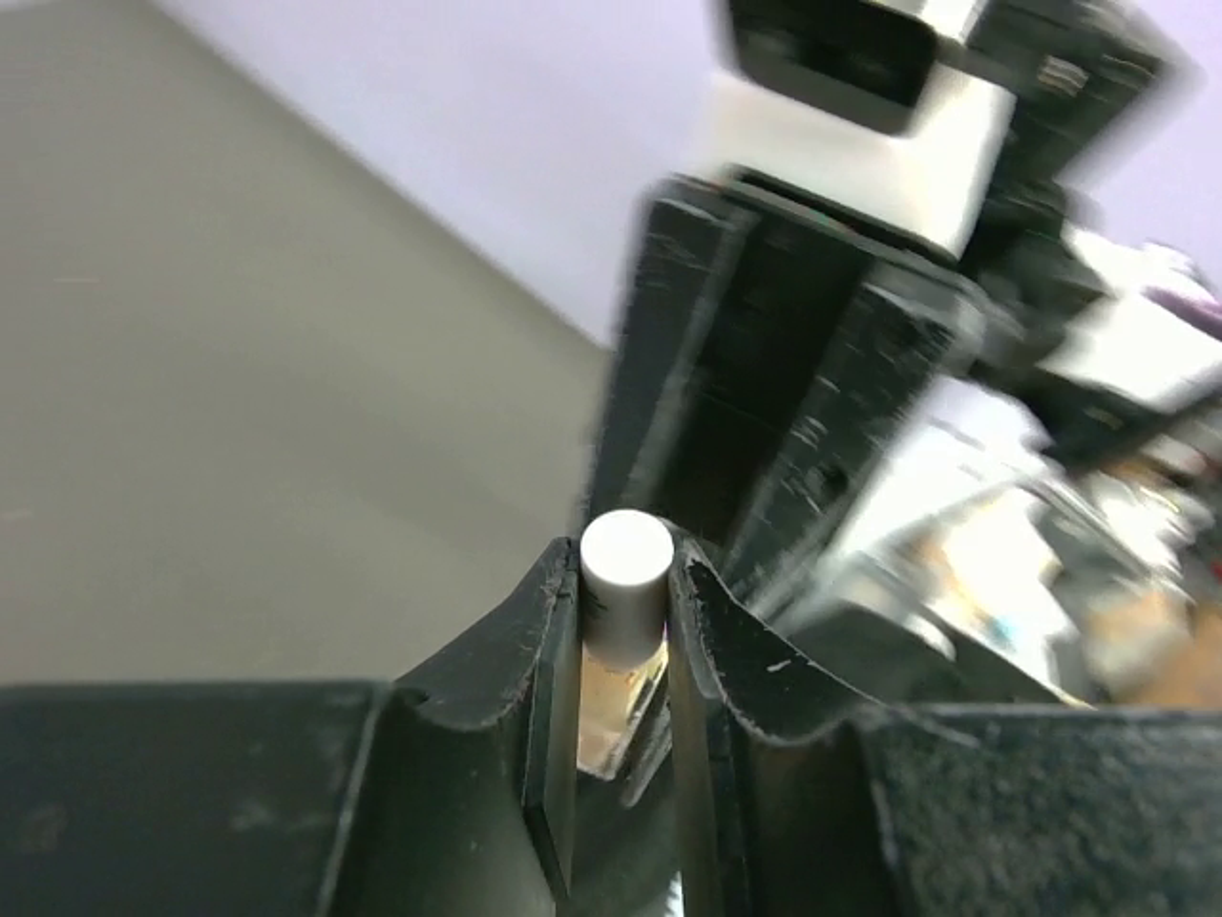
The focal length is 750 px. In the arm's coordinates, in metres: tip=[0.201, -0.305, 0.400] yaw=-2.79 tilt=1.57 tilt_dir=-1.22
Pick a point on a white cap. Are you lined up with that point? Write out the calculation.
White cap: pixel (629, 558)
Going straight down, the gripper lands at: (265, 878)
Offset right in the image ≈ -0.009 m (as if seen from straight overhead; perspective puts the point's pixel right of the landing spot)
Offset up in the image ≈ -0.013 m (as if seen from straight overhead; perspective puts the point's pixel above the landing spot)
Image right, in the arm's axes = (cos(yaw), sin(yaw)) = (cos(-2.79), sin(-2.79)) = (-0.939, -0.344)
Image up, in the arm's axes = (-sin(yaw), cos(yaw)) = (0.344, -0.939)
Move = offset right × image right + offset up × image up = -0.009 × (-0.939, -0.344) + (-0.013) × (0.344, -0.939) = (0.004, 0.015) m
New position = tip + move = (0.201, -0.305) + (0.004, 0.015) = (0.205, -0.290) m
Length of the move = √(0.004² + 0.015²) = 0.016 m
Lined up (within 0.02 m)? 0.016 < 0.02, so yes
